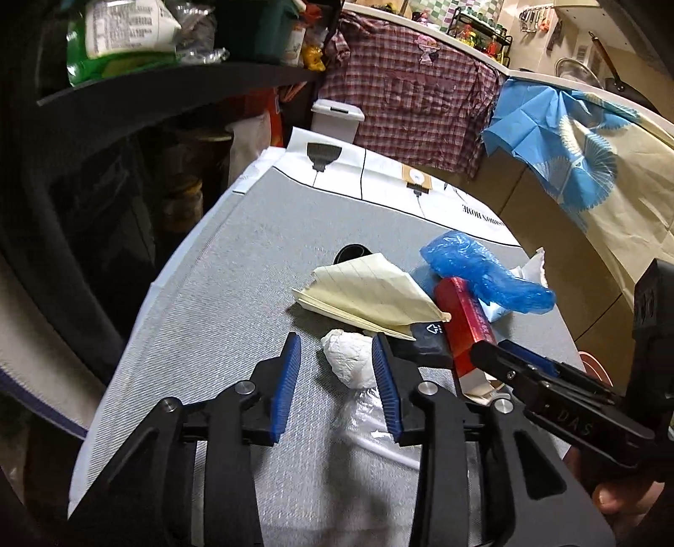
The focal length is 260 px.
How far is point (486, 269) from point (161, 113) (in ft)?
0.899

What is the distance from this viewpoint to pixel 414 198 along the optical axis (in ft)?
1.260

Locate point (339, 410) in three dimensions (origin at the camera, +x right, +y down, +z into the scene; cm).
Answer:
(0.1, 8.1, 13.9)

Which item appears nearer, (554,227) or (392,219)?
(392,219)

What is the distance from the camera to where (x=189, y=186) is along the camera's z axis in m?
0.336

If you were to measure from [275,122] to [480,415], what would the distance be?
2.701 feet

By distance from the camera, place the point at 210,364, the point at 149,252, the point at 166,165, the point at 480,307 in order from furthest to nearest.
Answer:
the point at 166,165 → the point at 149,252 → the point at 480,307 → the point at 210,364

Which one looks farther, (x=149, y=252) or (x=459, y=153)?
(x=459, y=153)

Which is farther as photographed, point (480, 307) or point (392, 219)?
point (392, 219)

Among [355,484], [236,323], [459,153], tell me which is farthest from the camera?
[459,153]

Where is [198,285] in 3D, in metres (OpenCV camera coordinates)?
(-0.099, 0.008, 0.166)

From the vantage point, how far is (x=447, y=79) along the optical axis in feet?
2.658

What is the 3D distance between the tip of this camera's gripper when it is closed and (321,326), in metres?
0.051

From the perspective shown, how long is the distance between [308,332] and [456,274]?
0.438 ft

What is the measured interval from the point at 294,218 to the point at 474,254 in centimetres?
17.8

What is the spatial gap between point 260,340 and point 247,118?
48.5cm

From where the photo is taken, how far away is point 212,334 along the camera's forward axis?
0.148 meters

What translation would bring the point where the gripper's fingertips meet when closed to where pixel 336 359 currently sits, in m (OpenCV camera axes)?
(-0.001, 0.013, 0.010)

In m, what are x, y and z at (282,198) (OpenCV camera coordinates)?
(-0.062, -0.084, 0.274)

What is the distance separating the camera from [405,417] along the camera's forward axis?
0.068 meters

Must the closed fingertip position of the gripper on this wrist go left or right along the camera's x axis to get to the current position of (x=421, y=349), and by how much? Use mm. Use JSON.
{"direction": "right", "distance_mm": 63}

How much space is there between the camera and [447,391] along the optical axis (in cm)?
7.2

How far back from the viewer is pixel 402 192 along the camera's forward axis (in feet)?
1.261

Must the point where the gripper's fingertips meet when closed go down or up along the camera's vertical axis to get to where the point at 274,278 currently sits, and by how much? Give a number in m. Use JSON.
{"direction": "up", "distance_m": 0.032}

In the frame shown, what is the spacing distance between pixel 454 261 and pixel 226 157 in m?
0.454

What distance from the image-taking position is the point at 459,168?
108.0 centimetres

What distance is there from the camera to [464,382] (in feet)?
0.545
